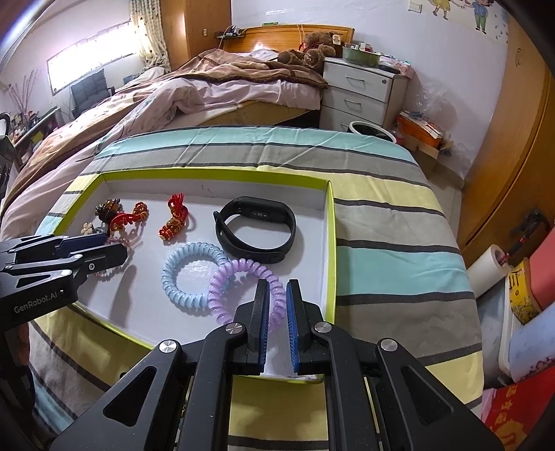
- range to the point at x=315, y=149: 26 cm
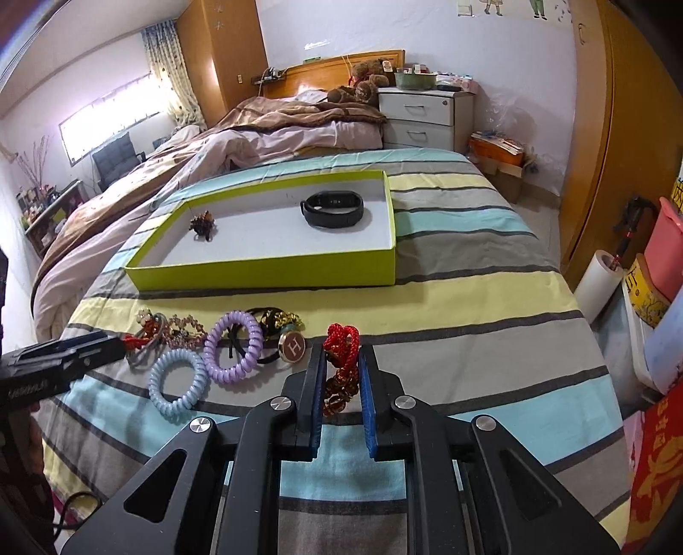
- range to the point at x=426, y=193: 29 cm
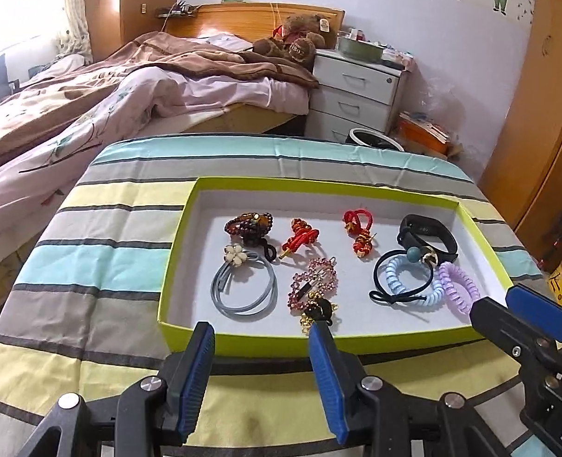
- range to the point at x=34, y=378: 11 cm
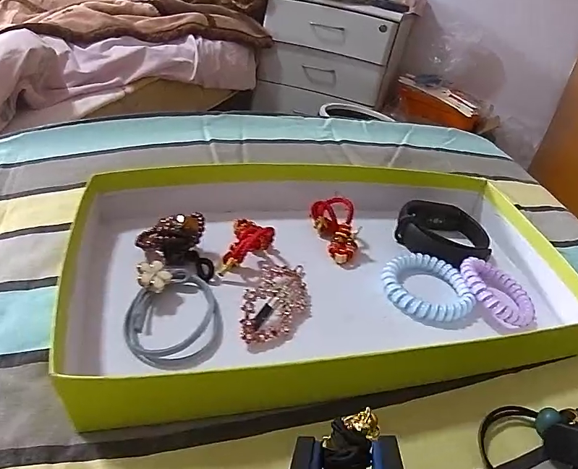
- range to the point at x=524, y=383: 20 cm
